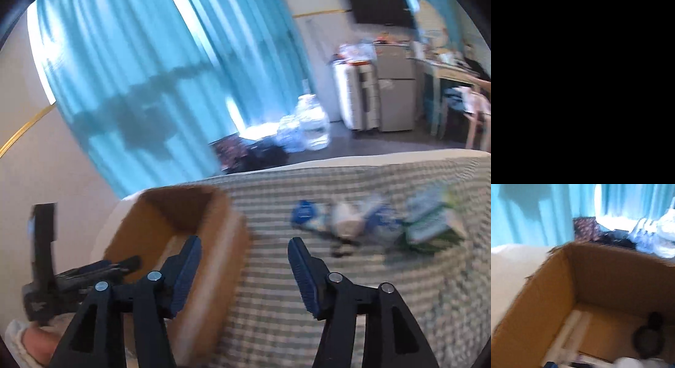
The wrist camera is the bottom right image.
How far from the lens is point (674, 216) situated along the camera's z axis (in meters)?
1.248

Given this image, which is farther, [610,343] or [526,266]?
[526,266]

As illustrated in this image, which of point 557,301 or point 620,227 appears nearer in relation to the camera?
point 557,301

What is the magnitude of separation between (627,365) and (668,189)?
1.950m

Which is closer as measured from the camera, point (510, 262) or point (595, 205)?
point (510, 262)

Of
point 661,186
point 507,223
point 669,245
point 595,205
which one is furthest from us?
point 595,205

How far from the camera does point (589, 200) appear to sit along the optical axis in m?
1.738

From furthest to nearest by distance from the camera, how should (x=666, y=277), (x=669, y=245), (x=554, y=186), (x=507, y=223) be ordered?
(x=669, y=245) → (x=554, y=186) → (x=507, y=223) → (x=666, y=277)

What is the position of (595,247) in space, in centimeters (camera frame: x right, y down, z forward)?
(1.7, -4.1, 24.7)

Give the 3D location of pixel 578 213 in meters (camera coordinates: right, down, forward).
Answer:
(-0.067, -0.639, 1.654)

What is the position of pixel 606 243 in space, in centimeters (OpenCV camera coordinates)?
(19.3, -28.7, 147.1)

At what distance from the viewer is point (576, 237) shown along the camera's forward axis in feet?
4.948

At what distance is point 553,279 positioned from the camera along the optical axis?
256mm

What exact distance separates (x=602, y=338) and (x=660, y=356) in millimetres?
108

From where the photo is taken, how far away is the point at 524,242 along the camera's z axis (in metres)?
0.888

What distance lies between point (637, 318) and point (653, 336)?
2.03 inches

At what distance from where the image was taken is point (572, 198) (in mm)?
1472

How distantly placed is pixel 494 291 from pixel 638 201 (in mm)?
1856

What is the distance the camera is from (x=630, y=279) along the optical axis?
253mm

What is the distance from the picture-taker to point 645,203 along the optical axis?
1.768m

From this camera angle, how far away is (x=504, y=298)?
0.390 m

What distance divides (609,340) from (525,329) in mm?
147

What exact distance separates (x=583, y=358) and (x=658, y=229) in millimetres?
1414
